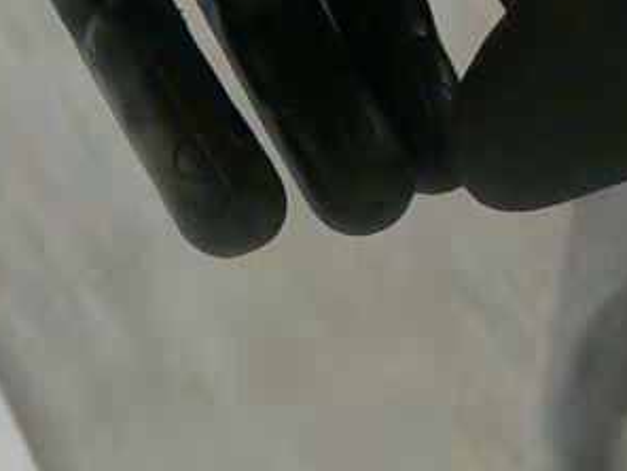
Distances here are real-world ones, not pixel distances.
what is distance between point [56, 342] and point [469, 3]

371 mm

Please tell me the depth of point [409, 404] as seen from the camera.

555 mm

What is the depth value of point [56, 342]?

607 mm

